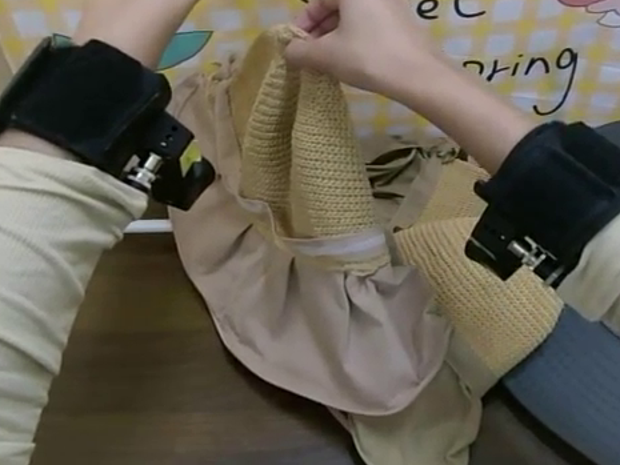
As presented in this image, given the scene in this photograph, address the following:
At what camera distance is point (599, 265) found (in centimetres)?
27.0

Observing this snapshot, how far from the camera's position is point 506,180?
0.28 m

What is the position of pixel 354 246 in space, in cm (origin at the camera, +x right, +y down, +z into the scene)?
(2.7, 0.9, 39.7)

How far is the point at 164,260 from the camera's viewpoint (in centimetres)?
57.9

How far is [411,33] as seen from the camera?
0.32 metres

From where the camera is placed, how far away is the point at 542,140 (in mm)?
278

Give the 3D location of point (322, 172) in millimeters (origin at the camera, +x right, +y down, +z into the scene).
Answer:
(8, -40, 385)

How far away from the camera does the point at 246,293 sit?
0.50 meters

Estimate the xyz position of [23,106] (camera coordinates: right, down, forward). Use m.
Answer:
(-0.111, -0.055, 0.255)

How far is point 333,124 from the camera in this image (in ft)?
1.24

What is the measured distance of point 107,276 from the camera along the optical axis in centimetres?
57.2

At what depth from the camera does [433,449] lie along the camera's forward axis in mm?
444
